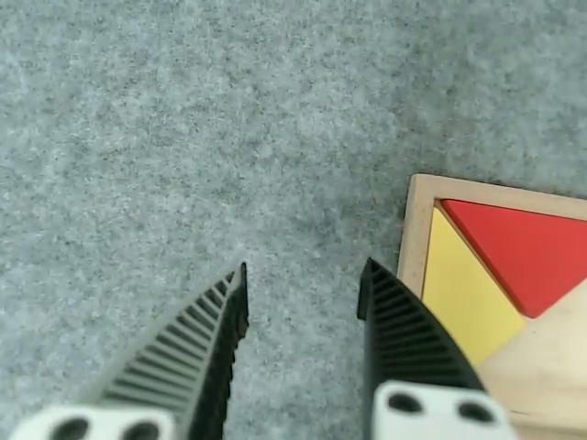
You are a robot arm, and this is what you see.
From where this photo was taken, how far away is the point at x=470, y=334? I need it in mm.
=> Maybe 190 millimetres.
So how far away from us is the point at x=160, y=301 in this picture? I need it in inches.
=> Close to 7.6 inches.
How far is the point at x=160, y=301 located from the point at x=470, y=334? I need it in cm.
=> Somewhere around 14.4 centimetres.
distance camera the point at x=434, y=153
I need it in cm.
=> That's 20.2 centimetres.
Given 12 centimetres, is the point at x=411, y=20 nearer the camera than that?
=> no
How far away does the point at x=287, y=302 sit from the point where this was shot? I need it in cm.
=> Close to 19.6 centimetres.
